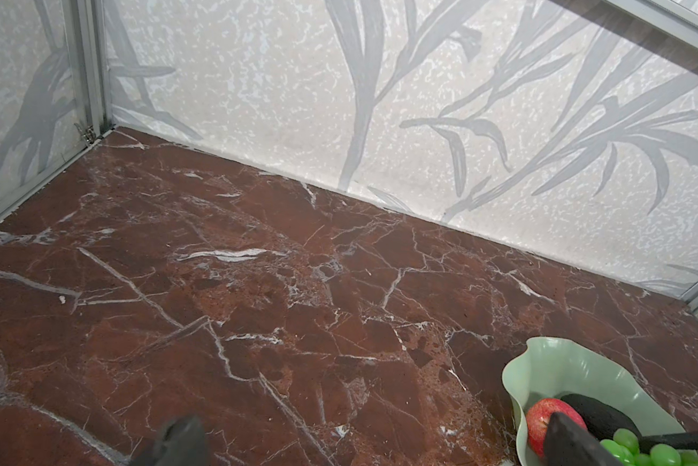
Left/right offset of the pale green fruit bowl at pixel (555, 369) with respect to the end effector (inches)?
8.4 in right

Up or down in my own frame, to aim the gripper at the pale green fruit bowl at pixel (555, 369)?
down

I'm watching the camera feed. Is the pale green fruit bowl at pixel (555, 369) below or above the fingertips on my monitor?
above

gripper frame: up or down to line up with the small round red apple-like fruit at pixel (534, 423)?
down

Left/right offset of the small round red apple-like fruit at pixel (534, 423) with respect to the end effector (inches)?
6.6 in right

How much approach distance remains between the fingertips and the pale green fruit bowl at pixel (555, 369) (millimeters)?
239 mm

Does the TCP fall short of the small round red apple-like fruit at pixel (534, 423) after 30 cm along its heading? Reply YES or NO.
NO

